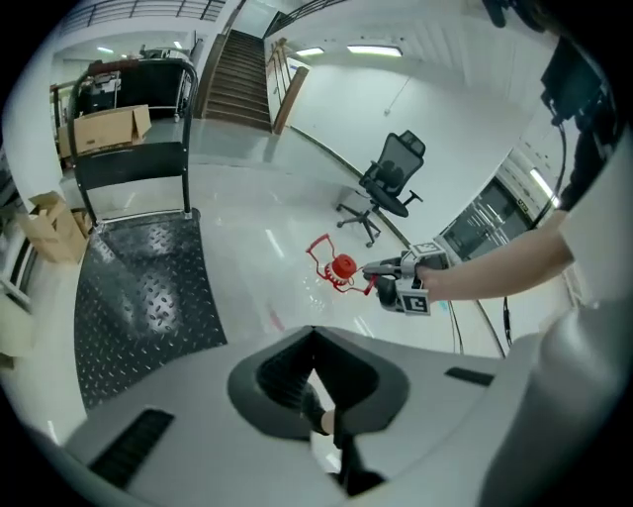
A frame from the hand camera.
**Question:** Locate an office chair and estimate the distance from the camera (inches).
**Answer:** (390, 183), 60 in

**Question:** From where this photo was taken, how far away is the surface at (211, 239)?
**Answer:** 32 in

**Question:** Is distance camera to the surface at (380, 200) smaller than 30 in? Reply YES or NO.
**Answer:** NO

